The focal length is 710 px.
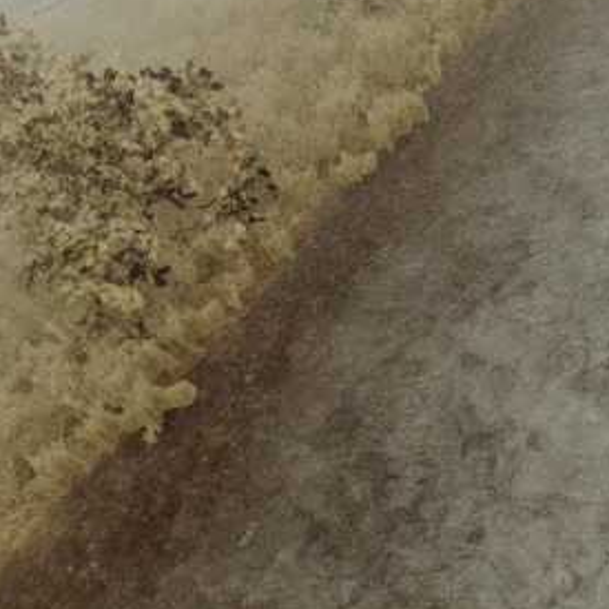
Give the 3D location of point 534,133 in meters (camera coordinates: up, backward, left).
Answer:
(1.62, -6.73, -2.23)

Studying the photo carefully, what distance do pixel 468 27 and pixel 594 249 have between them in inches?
169

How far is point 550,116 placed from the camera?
22.4 ft

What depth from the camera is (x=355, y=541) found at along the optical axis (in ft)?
14.7

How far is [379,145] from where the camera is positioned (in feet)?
25.1

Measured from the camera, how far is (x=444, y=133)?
290 inches

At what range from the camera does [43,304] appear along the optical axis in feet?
26.1

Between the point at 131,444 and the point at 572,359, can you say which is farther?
the point at 131,444

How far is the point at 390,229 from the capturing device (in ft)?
21.7

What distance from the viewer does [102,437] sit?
6.00m

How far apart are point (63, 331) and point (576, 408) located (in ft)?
16.3

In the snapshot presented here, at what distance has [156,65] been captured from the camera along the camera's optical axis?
457 inches

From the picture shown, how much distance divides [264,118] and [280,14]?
3.45 m

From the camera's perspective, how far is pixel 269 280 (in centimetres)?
684

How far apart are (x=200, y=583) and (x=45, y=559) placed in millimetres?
1491

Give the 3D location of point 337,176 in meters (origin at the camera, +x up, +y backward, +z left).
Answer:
(1.30, -7.39, -0.38)

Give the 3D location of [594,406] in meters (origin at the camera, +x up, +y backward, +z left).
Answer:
(-0.67, -4.43, -1.90)

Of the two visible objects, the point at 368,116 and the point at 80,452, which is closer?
the point at 80,452

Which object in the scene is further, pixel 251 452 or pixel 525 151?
pixel 525 151

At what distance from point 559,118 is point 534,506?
4.12 metres

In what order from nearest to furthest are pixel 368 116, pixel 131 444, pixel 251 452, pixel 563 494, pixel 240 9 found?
pixel 563 494 → pixel 251 452 → pixel 131 444 → pixel 368 116 → pixel 240 9

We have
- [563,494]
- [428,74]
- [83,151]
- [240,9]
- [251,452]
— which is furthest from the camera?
[240,9]

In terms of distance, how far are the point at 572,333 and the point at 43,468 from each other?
434 cm
